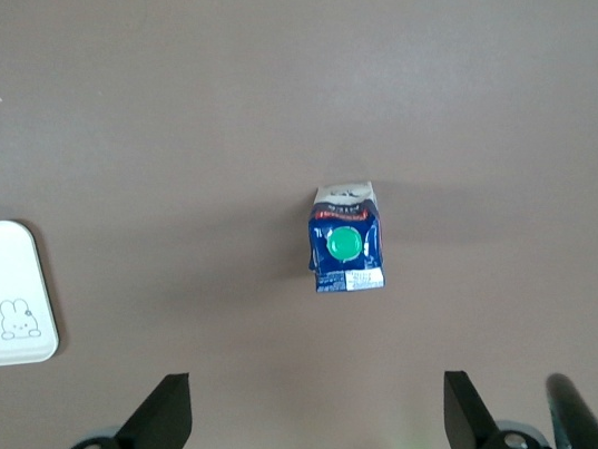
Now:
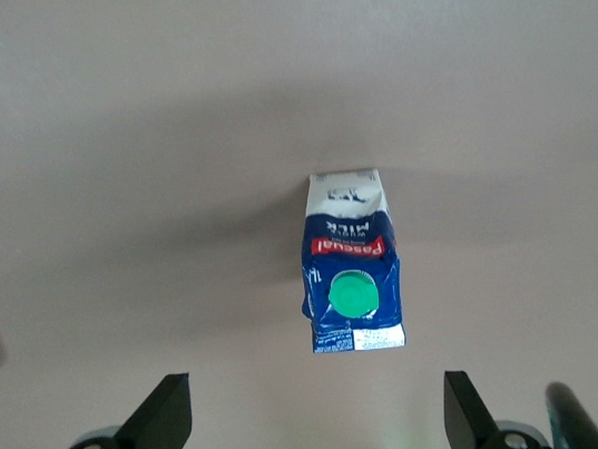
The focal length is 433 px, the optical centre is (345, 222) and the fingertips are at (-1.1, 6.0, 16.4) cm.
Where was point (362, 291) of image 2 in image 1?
[351, 239]
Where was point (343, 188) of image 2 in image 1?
[342, 190]
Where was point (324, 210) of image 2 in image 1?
[327, 200]
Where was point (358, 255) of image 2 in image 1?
[348, 220]
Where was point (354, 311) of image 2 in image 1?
[346, 255]
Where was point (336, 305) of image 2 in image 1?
[333, 251]
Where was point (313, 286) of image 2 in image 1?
[316, 241]
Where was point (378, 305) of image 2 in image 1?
[363, 249]
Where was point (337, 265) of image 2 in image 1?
[334, 225]
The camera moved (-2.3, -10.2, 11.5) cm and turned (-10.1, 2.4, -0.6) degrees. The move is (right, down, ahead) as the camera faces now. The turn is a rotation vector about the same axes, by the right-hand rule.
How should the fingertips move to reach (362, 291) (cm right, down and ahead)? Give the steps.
Match in image 1: (351, 239)
Lens distortion: small
Corrected for the turn = (351, 239) rotated by (10.1, -2.4, 0.6) degrees = (333, 162)
Parallax in y = 162 − 291 = -129 px
Pixels from centre = 162 − 222 = -60 px
Depth = (focal length × move down − pixels from centre × move ahead) ÷ parallax = (433 × (-10.2) − (-60) × 11.5) ÷ (-129) = (-4416.6 − (-690)) ÷ (-129) = -3726.6 ÷ (-129) = 28.9 cm
Right of the camera = (x − centre x) × depth ÷ focal length = (362 − 345) × 28.9 ÷ 433 = 1.1 cm
Down from the camera = (y − centre y) × depth ÷ focal length = (291 − 222) × 28.9 ÷ 433 = 4.6 cm
From the fingertips = (right, down, depth) − fingertips = (1.1, 4.6, 28.9) − (-1.1, 6.0, 16.4) = (2.2, -1.4, 12.5) cm
Between the fingers? no
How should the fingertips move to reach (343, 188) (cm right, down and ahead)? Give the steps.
Match in image 1: (342, 190)
Lens distortion: small
Corrected for the turn = (342, 190) rotated by (10.1, -2.4, 0.6) degrees = (324, 111)
Parallax in y = 111 − 188 = -77 px
Pixels from centre = 111 − 222 = -111 px
Depth = (focal length × move down − pixels from centre × move ahead) ÷ parallax = (433 × (-10.2) − (-111) × 11.5) ÷ (-77) = (-4416.6 − (-1276.5)) ÷ (-77) = -3140.1 ÷ (-77) = 40.8 cm
Right of the camera = (x − centre x) × depth ÷ focal length = (343 − 345) × 40.8 ÷ 433 = -0.2 cm
Down from the camera = (y − centre y) × depth ÷ focal length = (188 − 222) × 40.8 ÷ 433 = -3.2 cm
From the fingertips = (right, down, depth) − fingertips = (-0.2, -3.2, 40.8) − (-1.1, 6.0, 16.4) = (0.9, -9.2, 24.4) cm
Between the fingers? no
